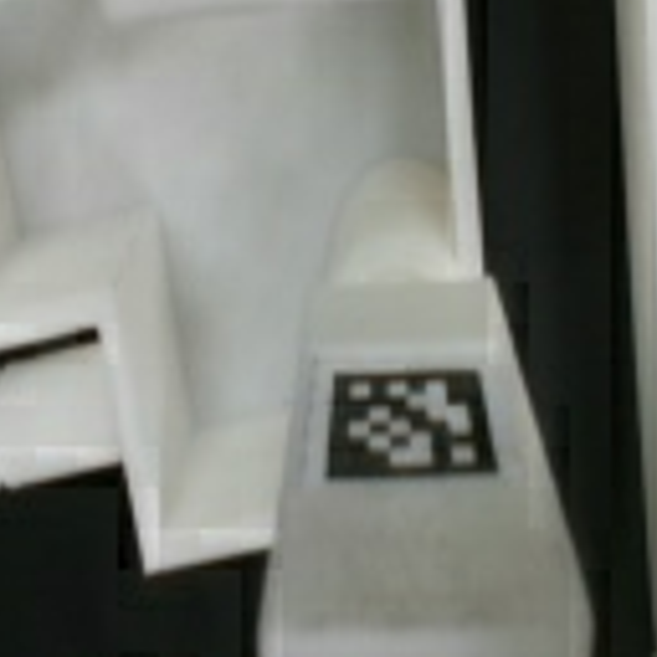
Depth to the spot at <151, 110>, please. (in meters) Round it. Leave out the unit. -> 0.16
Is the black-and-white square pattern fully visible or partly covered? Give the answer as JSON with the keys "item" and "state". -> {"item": "black-and-white square pattern", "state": "fully visible"}
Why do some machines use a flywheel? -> A flywheel stores spinning energy and helps keep the machine's speed steady.
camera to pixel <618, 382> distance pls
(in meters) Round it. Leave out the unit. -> 0.17
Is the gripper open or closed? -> It isn't clear from this photo whether the gripper is open or closed.
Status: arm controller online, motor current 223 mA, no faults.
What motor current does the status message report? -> 223 mA
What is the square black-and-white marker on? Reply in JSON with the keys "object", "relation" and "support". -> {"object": "black-and-white marker", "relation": "on", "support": "pale tapered part"}
